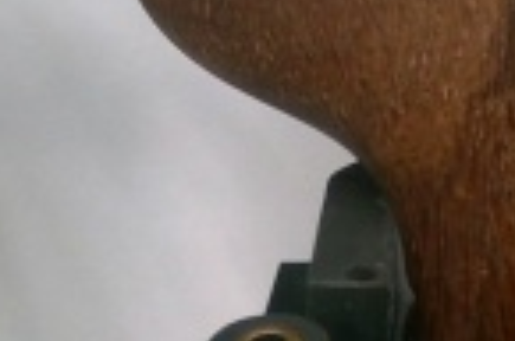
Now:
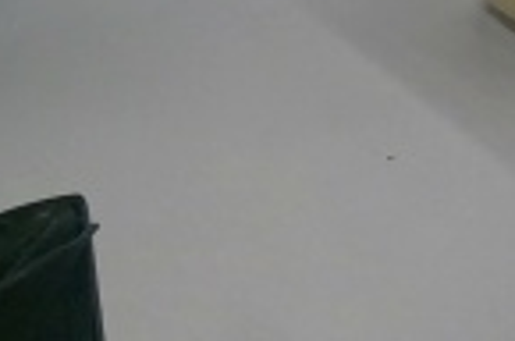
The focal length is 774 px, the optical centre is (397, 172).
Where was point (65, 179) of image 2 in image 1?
[141, 315]
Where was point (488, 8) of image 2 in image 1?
out of view
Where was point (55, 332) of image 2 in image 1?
on the gripper
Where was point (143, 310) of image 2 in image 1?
out of view
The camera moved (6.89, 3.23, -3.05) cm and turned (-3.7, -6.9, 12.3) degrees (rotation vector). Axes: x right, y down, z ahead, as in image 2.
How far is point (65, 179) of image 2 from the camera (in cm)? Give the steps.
In image 1: (141, 315)
Lens distortion: small
Corrected for the turn = (141, 315) rotated by (3.7, 6.9, -12.3) degrees = (272, 300)
Shift in x = 272 - 65 = 207 px
Pixels from centre = 272 - 397 = -125 px
Depth = (focal length · move right - pixels from centre · move ahead) / shift = (774 · 6.89 - (-125) · (-3.05)) / 207 = (5332.86 - 381.25) / 207 = 4951.61 / 207 = 23.9 cm
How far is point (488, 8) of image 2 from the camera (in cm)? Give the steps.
In image 1: out of view, so can't triangulate
Depth ≈ 29.7 cm
